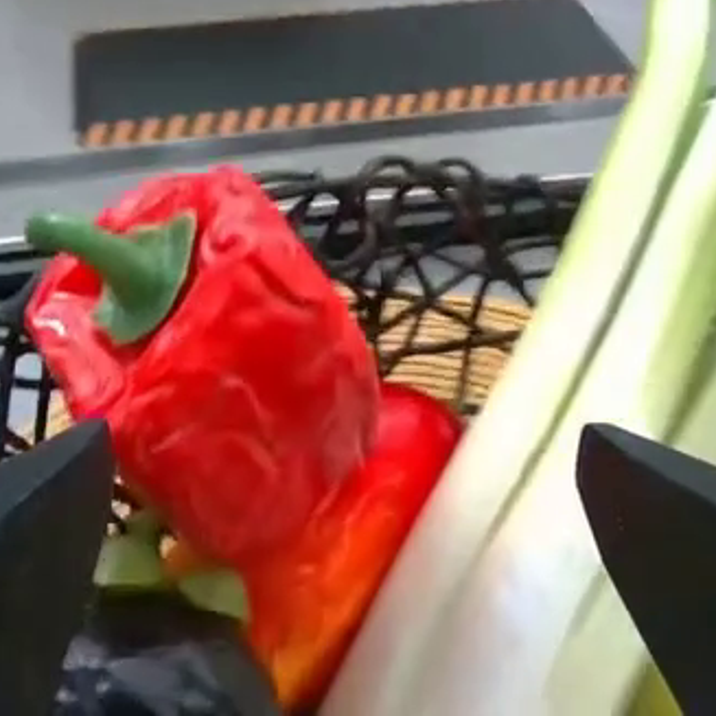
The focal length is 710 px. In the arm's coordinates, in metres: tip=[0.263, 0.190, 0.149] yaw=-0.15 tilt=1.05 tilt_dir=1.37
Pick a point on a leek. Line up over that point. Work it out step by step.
Leek: pixel (607, 366)
Going straight down, the gripper lands at: (305, 604)
Offset right in the image ≈ 0.066 m
Offset up in the image ≈ 0.042 m
Image right, in the arm's axes = (cos(yaw), sin(yaw)) = (cos(-0.15), sin(-0.15)) = (0.989, -0.149)
Image up, in the arm's axes = (-sin(yaw), cos(yaw)) = (0.149, 0.989)
Move = offset right × image right + offset up × image up = 0.066 × (0.989, -0.149) + 0.042 × (0.149, 0.989) = (0.072, 0.032) m
New position = tip + move = (0.263, 0.190) + (0.072, 0.032) = (0.335, 0.222) m
Length of the move = √(0.072² + 0.032²) = 0.079 m
Lined up before the move (within 0.02 m)? 0.079 ≥ 0.02, so no
